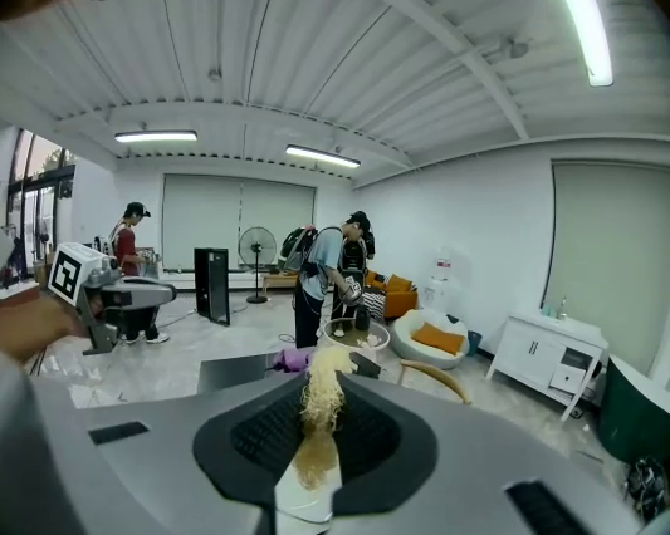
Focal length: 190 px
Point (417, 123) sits 2.09 meters from the camera.
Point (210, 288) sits 2.35 meters from the camera.
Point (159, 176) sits 2.92 meters from the camera.
